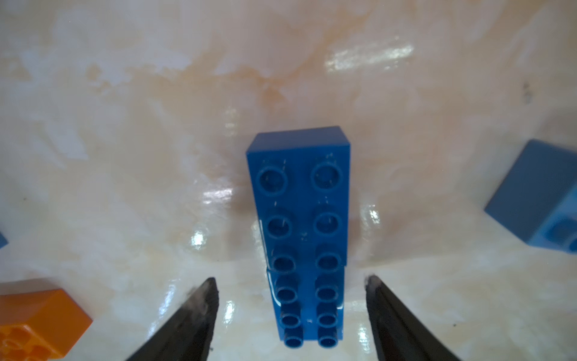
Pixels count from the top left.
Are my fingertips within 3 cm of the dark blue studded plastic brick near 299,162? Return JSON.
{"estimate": false}
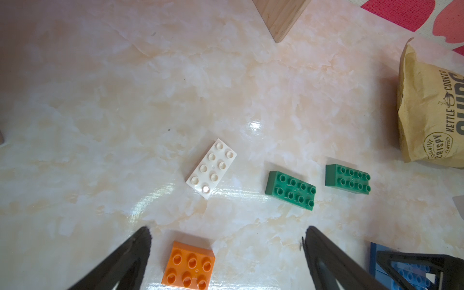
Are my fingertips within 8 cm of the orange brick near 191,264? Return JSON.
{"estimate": false}
